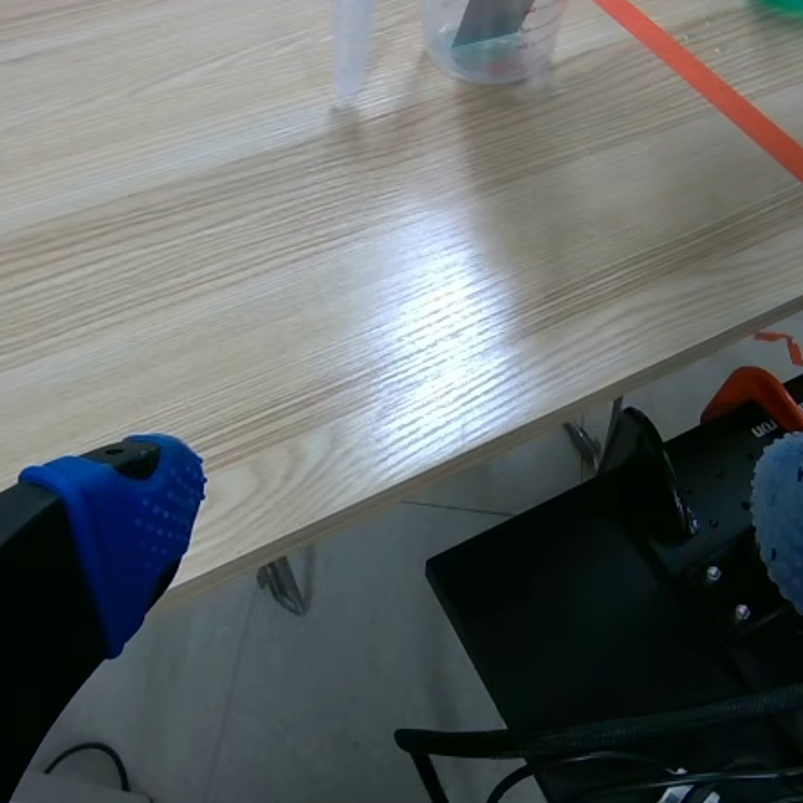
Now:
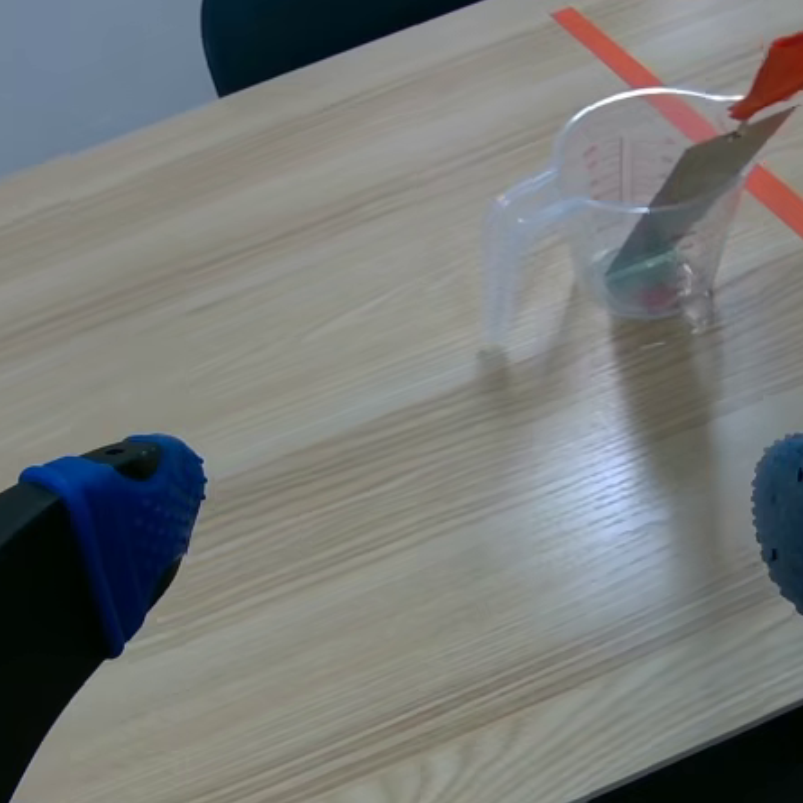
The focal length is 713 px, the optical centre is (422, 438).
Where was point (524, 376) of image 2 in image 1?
[376, 130]
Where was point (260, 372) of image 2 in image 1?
[92, 122]
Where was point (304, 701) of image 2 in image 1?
[163, 406]
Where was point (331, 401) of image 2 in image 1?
[175, 148]
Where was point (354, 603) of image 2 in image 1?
[212, 321]
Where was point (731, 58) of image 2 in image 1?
out of view
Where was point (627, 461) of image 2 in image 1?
[476, 199]
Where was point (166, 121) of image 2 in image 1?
out of view
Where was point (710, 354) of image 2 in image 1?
[549, 116]
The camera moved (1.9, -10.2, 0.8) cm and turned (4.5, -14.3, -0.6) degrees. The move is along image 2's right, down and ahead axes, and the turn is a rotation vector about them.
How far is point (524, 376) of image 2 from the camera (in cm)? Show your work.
In image 1: (376, 130)
Lens distortion: small
Corrected for the turn = (376, 130) rotated by (-4.5, 14.3, 0.6) degrees = (557, 191)
Shift in y = 191 - 376 = -185 px
Pixels from centre = 191 - 438 = -247 px
Depth = (focal length * move down - pixels from centre * move ahead) / shift = (713 * (-10.2) - (-247) * 0.8) / (-185) = (-7272.6 - (-197.6)) / (-185) = -7075 / (-185) = 38.2 cm
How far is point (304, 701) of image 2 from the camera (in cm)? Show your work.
In image 1: (163, 406)
Lens distortion: small
Corrected for the turn = (163, 406) rotated by (-4.5, 14.3, 0.6) degrees = (351, 461)
Shift in y = 461 - 701 = -240 px
Pixels from centre = 461 - 438 = 23 px
Depth = (focal length * move down - pixels from centre * move ahead) / shift = (713 * (-10.2) - 23 * 0.8) / (-240) = (-7272.6 - 18.4) / (-240) = -7291 / (-240) = 30.4 cm
